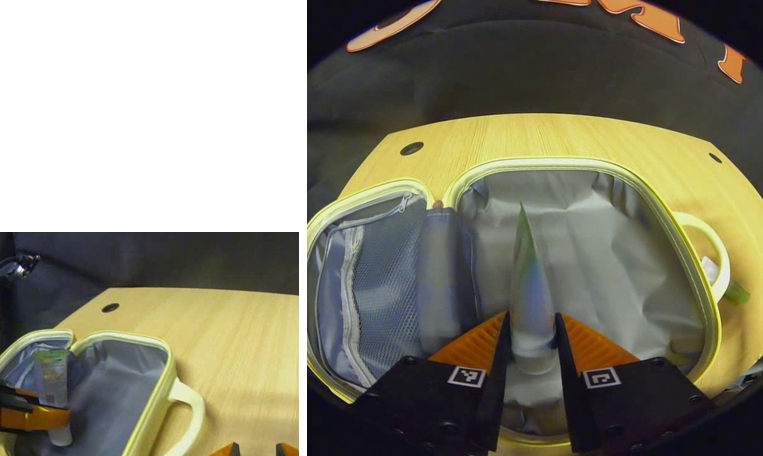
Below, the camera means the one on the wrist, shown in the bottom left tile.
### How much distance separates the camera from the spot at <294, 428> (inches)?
~9.3 in.

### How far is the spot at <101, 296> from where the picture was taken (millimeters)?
~828 mm.

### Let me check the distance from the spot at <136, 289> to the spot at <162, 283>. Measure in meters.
~0.116 m.

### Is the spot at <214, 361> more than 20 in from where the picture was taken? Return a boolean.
False

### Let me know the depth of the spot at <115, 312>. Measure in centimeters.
~67.0 cm.

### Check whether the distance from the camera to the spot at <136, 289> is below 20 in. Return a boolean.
False

